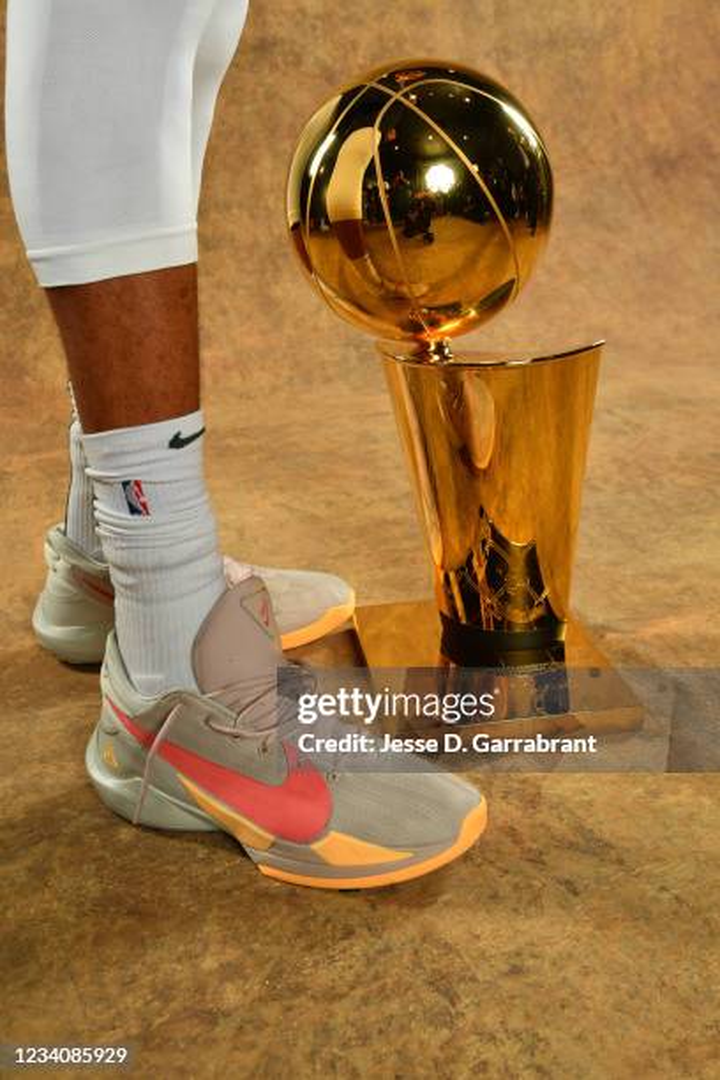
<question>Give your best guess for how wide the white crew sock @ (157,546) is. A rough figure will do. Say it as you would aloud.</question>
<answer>nine centimetres</answer>
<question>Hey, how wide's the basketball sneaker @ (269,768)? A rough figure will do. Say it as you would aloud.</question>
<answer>fourteen centimetres</answer>
